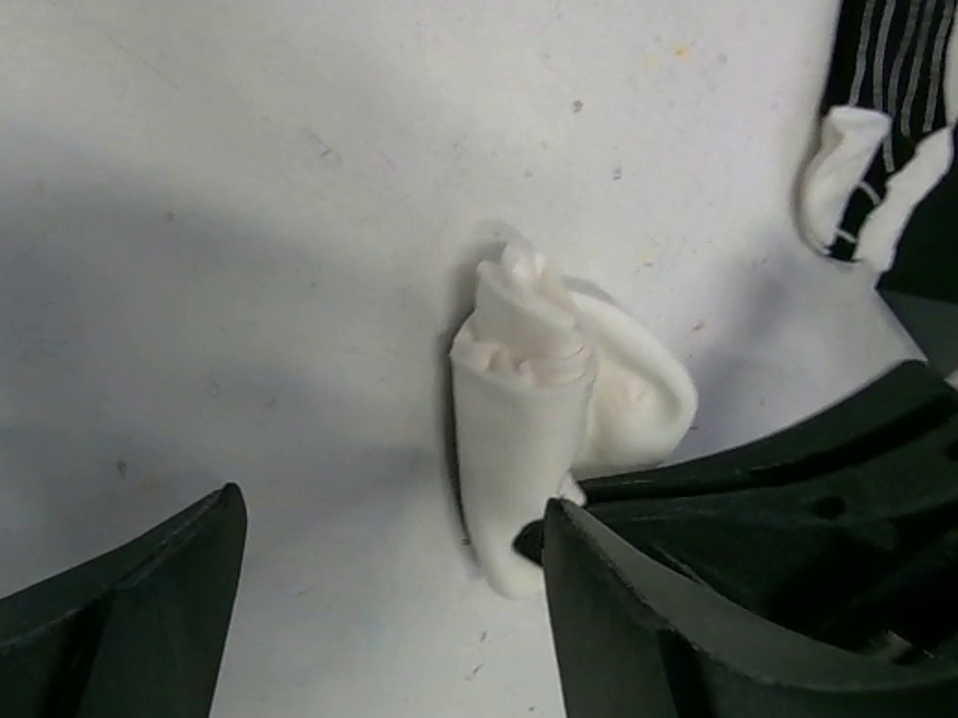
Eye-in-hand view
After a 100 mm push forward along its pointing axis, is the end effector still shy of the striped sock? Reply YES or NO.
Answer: YES
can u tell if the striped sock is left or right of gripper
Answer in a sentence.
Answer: That's right.
